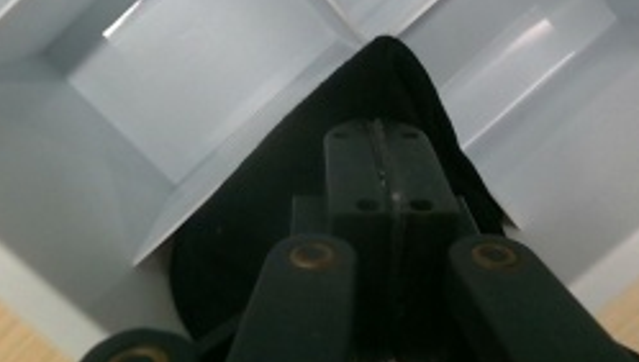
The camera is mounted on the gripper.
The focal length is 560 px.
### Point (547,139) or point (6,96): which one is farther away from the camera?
point (547,139)

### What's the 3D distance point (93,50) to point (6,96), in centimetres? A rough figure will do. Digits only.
4

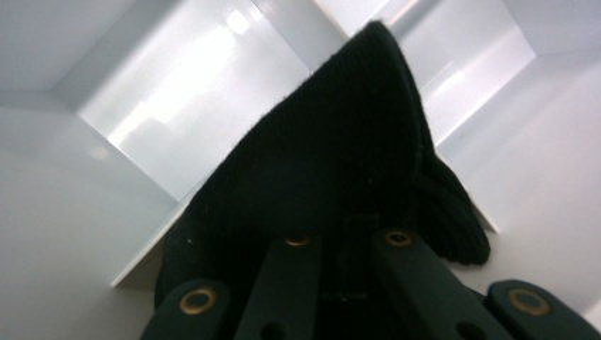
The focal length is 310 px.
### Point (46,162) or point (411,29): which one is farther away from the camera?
point (411,29)

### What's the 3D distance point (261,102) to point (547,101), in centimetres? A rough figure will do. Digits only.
10

